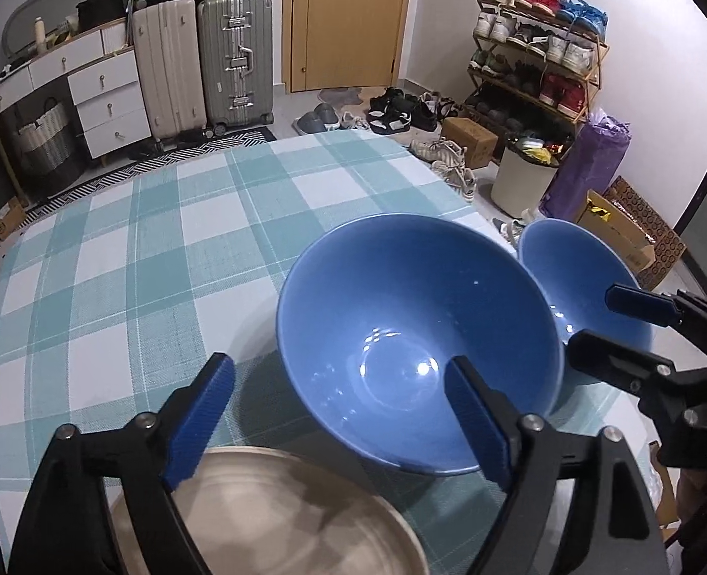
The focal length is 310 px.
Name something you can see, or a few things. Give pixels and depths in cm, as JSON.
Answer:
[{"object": "checked teal-and-white tablecloth", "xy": [145, 239], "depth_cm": 36.2}, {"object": "cream plate", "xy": [296, 521], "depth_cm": 18.6}]

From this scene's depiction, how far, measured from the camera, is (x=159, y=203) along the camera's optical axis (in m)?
0.410

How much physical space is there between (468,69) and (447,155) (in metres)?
0.760

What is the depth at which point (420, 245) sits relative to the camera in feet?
0.900

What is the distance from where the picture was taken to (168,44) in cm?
105.8

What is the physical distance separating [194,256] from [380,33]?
2.996m

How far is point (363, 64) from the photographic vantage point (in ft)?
7.781

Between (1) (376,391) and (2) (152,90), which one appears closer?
(1) (376,391)

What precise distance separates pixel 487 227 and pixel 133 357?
515 mm

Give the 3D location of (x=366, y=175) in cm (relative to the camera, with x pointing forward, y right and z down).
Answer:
(49.9, 2.3, -18.9)

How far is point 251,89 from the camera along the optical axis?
5.058ft

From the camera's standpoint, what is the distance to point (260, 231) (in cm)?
39.3

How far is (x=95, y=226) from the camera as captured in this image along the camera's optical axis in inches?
14.39

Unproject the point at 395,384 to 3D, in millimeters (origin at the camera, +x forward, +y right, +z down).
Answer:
(260, 37, 85)

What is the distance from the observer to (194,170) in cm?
47.1

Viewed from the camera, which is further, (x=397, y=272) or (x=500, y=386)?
(x=397, y=272)

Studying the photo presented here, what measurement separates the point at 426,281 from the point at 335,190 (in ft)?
0.819

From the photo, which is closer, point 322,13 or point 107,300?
point 107,300
